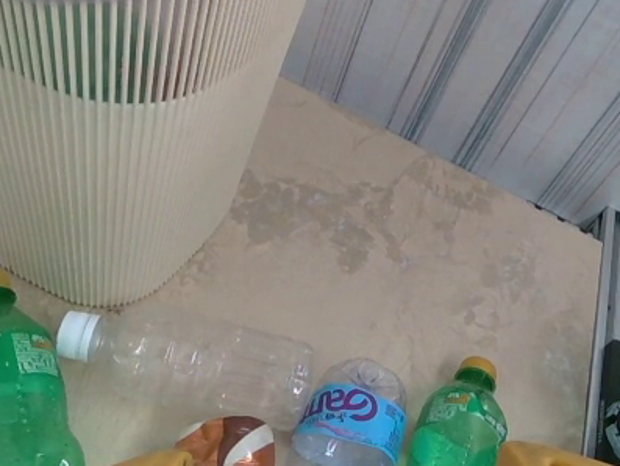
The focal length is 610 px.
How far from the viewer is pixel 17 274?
1.461 feet

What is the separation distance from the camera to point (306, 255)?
1.770 feet

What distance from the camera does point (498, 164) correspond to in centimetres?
74.3

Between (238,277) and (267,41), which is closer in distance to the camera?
(267,41)

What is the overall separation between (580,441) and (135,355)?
1.180 feet

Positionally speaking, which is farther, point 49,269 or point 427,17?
point 427,17

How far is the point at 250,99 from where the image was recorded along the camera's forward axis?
0.413m

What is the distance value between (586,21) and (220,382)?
50.6cm

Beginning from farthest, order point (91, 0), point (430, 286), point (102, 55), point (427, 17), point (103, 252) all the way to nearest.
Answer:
point (427, 17)
point (430, 286)
point (103, 252)
point (102, 55)
point (91, 0)

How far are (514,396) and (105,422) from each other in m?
0.321

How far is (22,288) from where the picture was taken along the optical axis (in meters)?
0.446

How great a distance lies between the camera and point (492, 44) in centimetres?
65.8

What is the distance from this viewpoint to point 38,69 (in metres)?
0.289

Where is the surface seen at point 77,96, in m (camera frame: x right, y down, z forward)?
(-0.112, -0.066, 0.300)

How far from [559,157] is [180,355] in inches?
20.48

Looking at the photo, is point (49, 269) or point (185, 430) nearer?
point (185, 430)

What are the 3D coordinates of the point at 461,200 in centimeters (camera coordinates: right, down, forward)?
(16.3, -3.4, 64.8)

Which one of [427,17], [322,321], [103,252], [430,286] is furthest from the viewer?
[427,17]

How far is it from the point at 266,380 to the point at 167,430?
78 mm

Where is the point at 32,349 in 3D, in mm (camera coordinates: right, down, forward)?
(-162, 68, 359)

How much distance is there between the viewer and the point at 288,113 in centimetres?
66.6

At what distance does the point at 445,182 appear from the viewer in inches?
26.08

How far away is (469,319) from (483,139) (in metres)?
0.278
